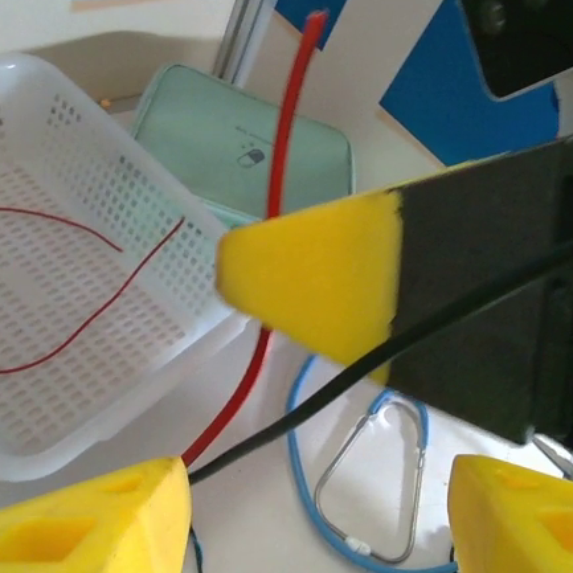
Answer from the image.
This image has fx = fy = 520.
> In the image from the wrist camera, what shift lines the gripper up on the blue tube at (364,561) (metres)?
right by 0.044 m, then down by 0.336 m
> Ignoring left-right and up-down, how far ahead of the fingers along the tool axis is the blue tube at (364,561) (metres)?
~0.234 m
